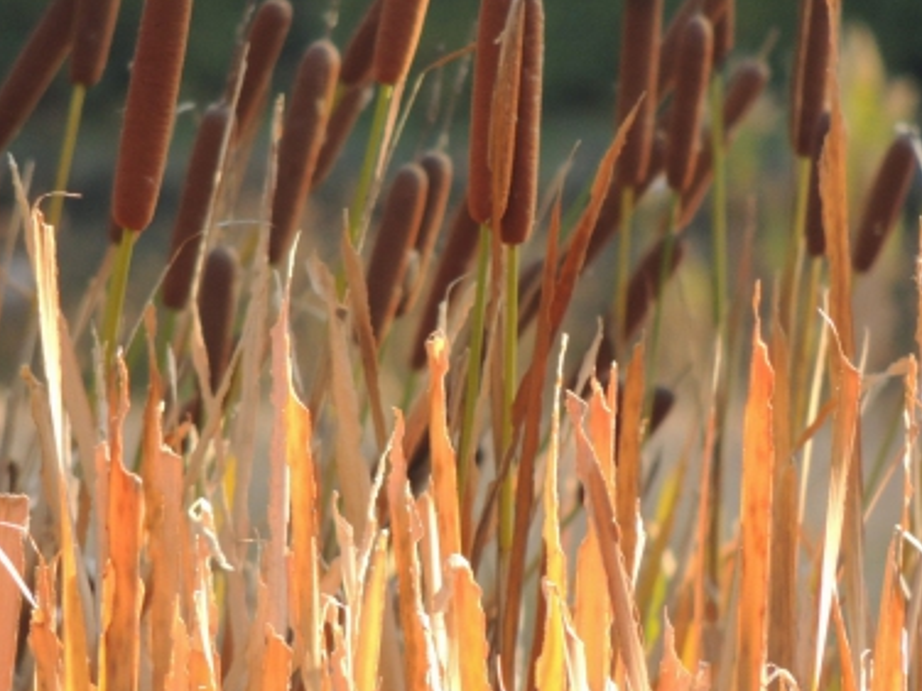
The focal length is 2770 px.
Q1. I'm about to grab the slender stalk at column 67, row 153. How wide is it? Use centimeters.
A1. Around 0.7 centimeters.

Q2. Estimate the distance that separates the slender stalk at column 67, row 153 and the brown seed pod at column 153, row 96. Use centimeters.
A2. Around 22.0 centimeters.

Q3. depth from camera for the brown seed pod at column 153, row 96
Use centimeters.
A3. Around 142.0 centimeters.

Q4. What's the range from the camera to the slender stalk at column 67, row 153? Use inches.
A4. Around 64.1 inches.

